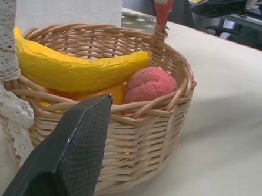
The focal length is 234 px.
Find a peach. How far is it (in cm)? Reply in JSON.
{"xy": [150, 85], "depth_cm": 22.6}
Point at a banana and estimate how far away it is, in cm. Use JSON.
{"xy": [77, 68], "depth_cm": 21.4}
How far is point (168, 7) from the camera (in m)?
0.271
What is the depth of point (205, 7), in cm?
31.5
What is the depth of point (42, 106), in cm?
14.5
